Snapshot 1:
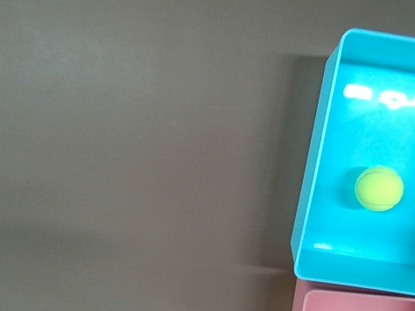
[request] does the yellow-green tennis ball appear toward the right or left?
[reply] Right.
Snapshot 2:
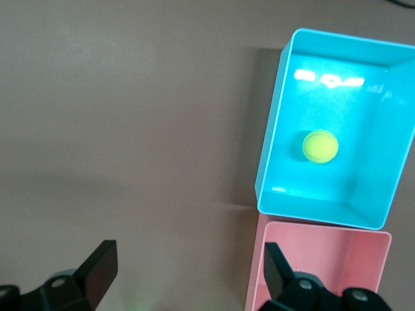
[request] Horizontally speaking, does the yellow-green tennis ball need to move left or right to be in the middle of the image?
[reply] Left.
